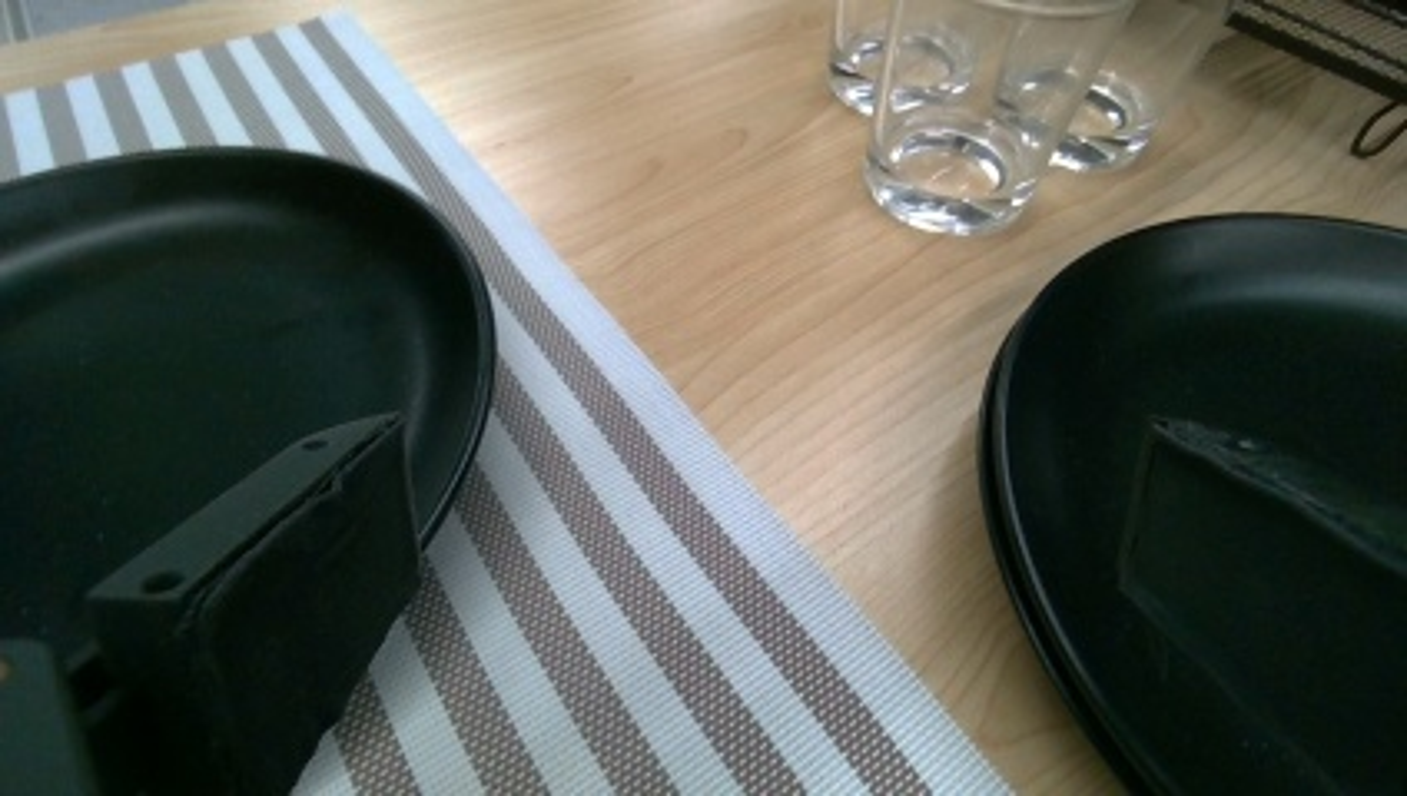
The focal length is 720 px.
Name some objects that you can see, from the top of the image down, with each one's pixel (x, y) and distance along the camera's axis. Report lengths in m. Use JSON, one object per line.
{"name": "clear drinking glass", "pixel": [1143, 74], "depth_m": 0.260}
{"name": "clear drinking glass", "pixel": [973, 97], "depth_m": 0.225}
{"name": "black plate", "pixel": [170, 323], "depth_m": 0.223}
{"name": "black plate", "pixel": [1285, 333], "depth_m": 0.217}
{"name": "striped placemat", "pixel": [605, 605], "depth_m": 0.179}

